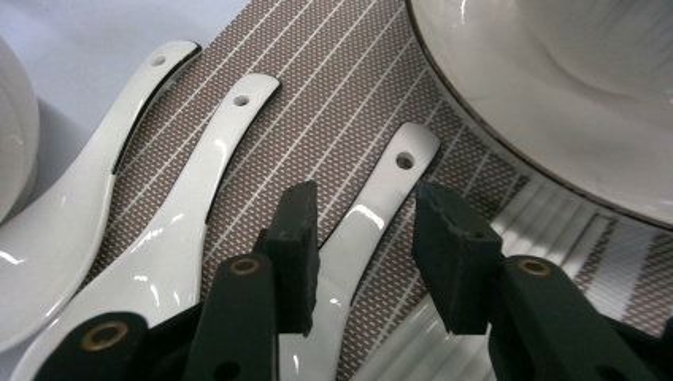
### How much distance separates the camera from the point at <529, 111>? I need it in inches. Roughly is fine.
approx. 5 in

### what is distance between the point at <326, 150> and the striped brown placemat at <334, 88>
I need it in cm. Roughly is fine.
approx. 3 cm

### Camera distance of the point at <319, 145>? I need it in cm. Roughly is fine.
approx. 13 cm

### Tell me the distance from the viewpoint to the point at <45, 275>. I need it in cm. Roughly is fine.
approx. 11 cm

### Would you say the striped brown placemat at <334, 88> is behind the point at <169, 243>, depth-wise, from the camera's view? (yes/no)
yes

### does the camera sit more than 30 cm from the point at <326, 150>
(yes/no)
no

